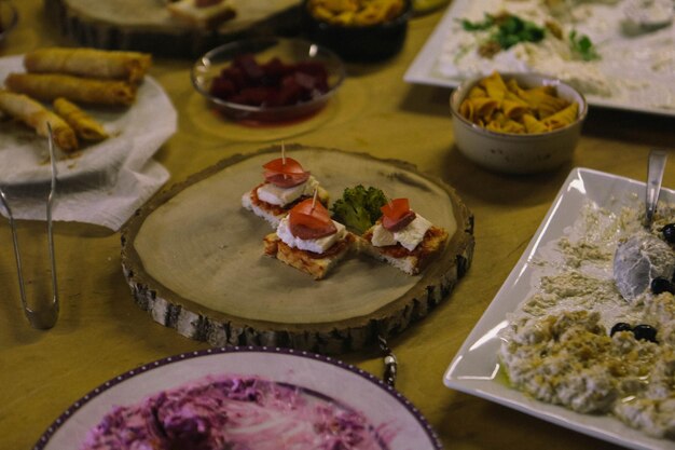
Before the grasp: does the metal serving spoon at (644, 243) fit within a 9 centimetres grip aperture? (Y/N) Y.
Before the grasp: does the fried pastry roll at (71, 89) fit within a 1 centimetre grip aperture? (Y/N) N.
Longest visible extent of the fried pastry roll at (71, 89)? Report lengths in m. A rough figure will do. 0.13 metres.
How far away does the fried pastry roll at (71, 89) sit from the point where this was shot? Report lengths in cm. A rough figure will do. 128 centimetres.
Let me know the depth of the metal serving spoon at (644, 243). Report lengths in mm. 1016 millimetres.
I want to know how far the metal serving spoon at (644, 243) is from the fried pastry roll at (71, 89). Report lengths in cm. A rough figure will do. 60 centimetres.
